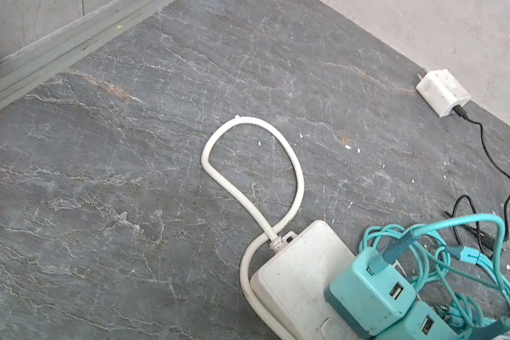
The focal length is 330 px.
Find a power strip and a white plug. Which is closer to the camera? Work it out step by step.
Power strip: at (291, 280), depth: about 22.9 cm
White plug: at (441, 90), depth: about 46.4 cm
Comparison: 22.9 < 46.4
Closer: power strip
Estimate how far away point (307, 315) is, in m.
0.221
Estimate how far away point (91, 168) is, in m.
0.252
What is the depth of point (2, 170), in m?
0.229
